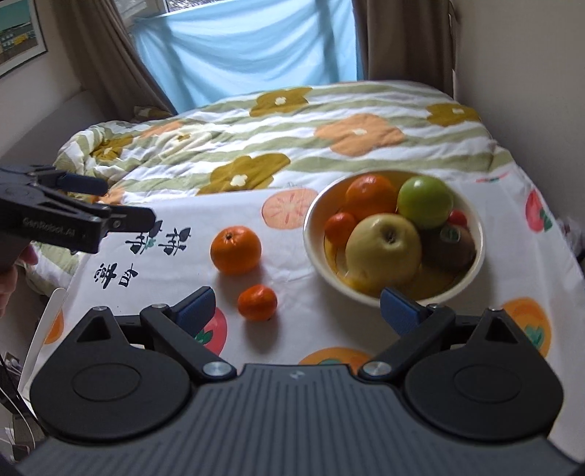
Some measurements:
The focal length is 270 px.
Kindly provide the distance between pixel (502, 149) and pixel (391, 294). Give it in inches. 31.9
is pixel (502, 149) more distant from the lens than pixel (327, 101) No
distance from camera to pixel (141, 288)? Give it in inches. 12.4
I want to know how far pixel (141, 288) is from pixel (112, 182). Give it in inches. 35.4
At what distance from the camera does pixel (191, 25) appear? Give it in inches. 47.1
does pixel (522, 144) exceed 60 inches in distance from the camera No
